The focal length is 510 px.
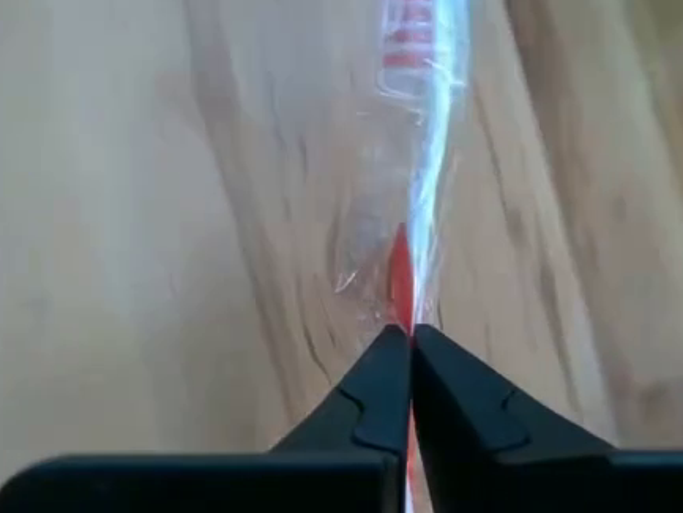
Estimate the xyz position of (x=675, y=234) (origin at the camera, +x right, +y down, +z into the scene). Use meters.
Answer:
(0.108, -0.007, 0.159)

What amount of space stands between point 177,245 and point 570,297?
11.4cm

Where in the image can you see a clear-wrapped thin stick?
(415,191)

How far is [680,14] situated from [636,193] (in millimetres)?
69

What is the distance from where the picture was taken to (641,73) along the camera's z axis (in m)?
0.164

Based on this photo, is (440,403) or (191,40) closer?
(440,403)

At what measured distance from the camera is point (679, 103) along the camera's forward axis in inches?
6.50

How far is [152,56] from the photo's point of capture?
14.1 cm

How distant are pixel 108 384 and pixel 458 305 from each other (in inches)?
3.73

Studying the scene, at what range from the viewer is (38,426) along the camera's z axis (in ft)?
0.415

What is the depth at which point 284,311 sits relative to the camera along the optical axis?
0.138m

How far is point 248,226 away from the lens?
0.458 ft

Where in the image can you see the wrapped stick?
(404,294)

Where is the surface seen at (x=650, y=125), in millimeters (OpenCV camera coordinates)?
(102, -43, 162)

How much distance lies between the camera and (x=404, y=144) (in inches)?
5.53

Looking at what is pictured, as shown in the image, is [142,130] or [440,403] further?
[142,130]

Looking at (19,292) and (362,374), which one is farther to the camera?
(19,292)

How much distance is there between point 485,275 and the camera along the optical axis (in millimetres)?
148

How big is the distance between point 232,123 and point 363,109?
0.037 metres
